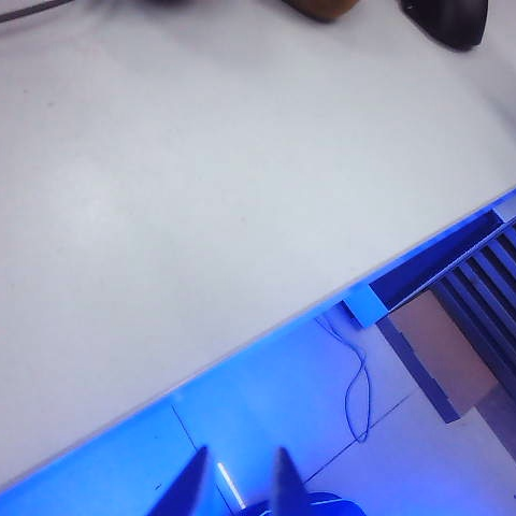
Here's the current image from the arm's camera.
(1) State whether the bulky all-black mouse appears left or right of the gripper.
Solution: Right.
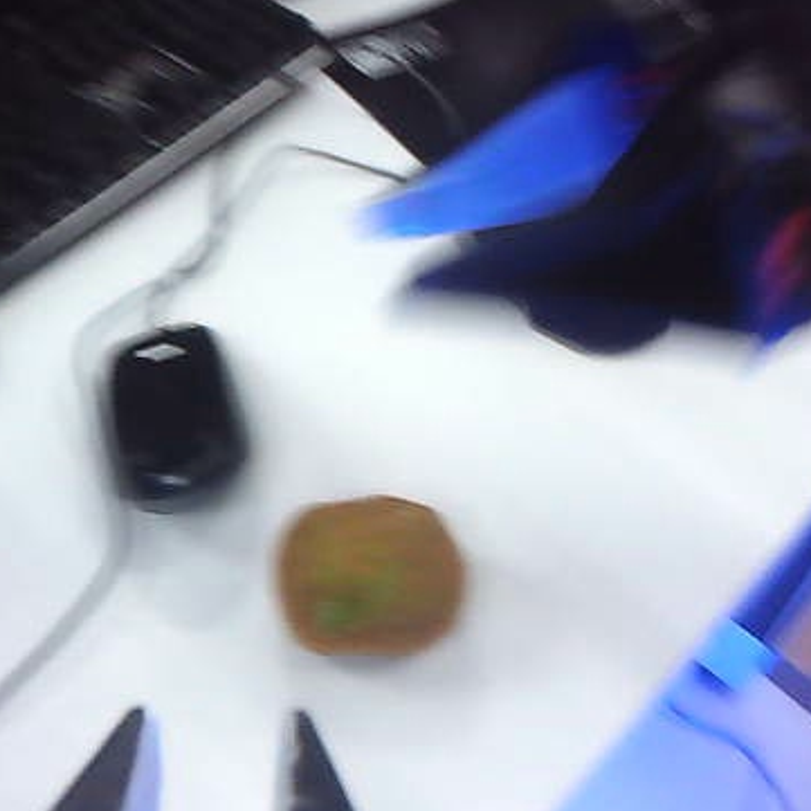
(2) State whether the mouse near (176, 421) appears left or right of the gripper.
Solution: Left.
